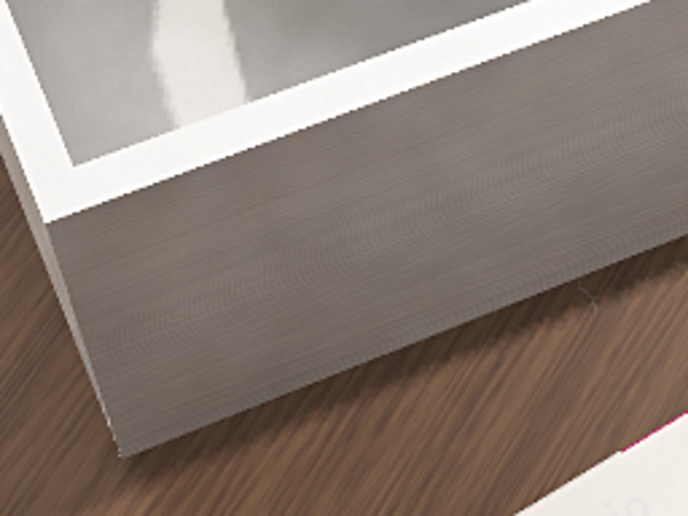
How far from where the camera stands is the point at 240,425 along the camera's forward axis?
1.685ft

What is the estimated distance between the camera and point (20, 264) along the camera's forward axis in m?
0.529

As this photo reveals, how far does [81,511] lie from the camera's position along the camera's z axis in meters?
0.504

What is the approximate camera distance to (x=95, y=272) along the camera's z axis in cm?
38.3

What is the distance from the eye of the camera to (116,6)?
556 mm

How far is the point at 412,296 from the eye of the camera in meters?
0.485
